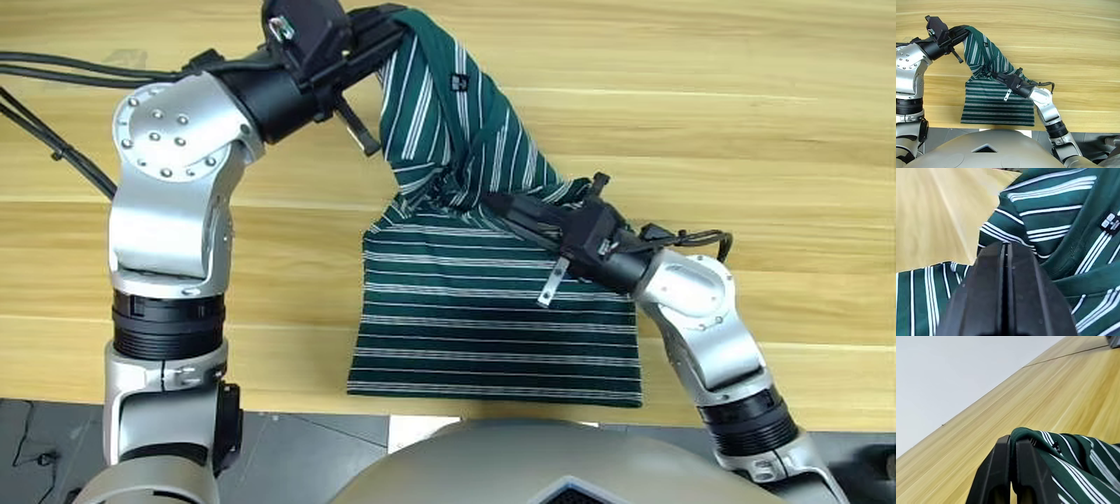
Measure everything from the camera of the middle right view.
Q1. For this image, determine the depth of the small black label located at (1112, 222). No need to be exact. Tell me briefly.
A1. Around 0.14 m.

